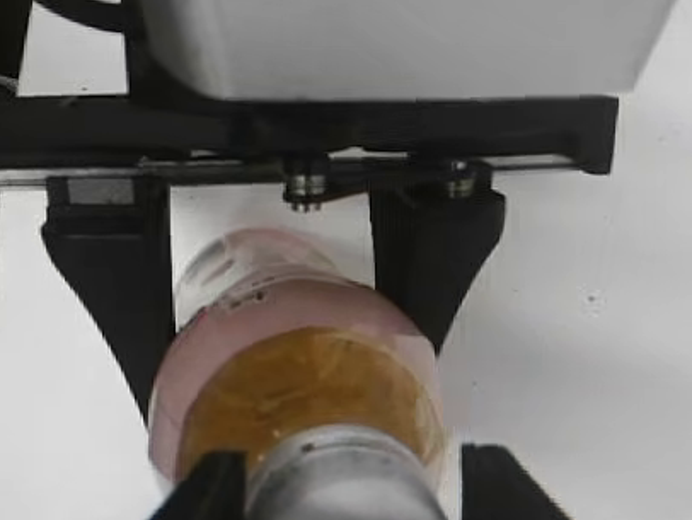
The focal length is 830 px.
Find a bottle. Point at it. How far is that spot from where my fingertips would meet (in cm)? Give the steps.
Where the fingertips would meet: at (357, 516), depth ≈ 12.1 cm
Bottle: at (295, 367), depth ≈ 14.3 cm
Forward = object depth - fingertip depth = 14.3 - 12.1 = 2.2 cm
Right of the fingertips ≈ -1.1 cm
Down from the fingertips ≈ -2.1 cm
Distance = sqrt(forward^2 + right^2 + down^2) = sqrt(2.2^2 + (-1.1)^2 + (-2.1)^2) = 3.2 cm
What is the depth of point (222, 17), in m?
0.10
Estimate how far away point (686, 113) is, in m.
0.32
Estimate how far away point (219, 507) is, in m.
0.10
